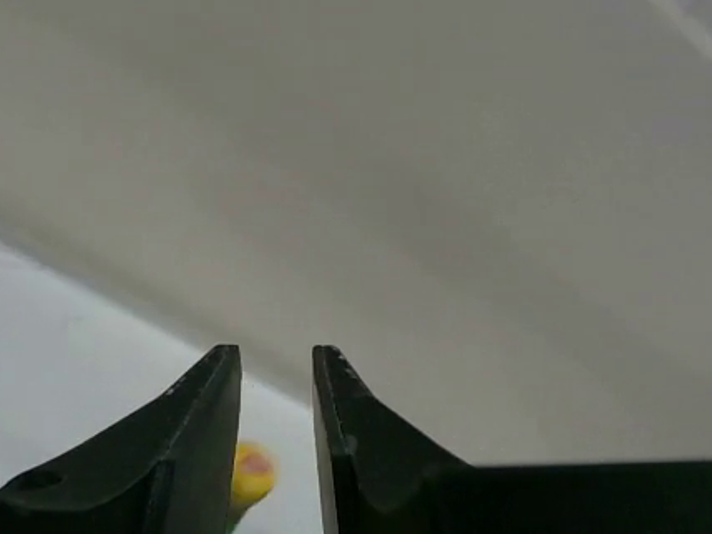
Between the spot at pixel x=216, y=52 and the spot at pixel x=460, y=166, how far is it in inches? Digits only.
10.2
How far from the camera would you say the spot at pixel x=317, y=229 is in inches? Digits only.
26.7
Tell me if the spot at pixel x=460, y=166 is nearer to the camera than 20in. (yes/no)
No
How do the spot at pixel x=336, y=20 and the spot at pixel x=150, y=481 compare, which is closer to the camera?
spot at pixel x=150, y=481
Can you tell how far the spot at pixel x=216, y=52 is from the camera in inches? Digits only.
22.9
